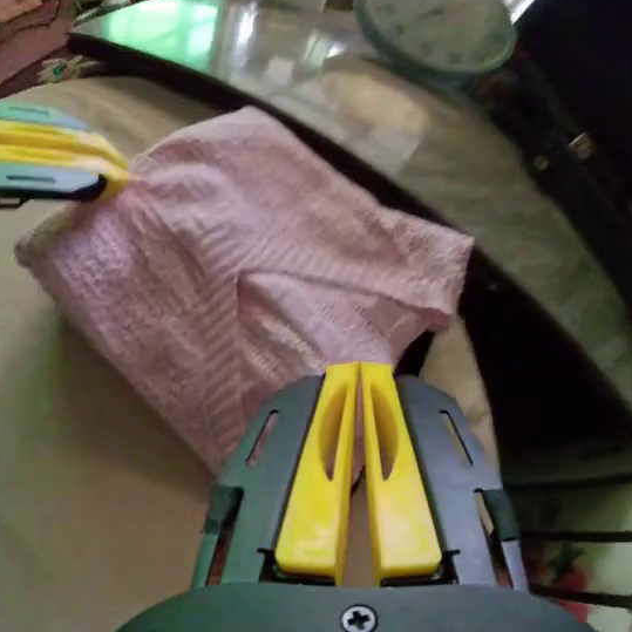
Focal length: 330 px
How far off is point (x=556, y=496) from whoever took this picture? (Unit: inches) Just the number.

20.5

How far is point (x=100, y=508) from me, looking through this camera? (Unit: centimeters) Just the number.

18.6

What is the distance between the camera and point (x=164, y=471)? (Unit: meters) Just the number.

0.213

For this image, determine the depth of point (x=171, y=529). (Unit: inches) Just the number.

7.7

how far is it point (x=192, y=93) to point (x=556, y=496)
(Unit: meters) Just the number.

0.975

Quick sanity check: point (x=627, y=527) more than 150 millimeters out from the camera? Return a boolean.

true

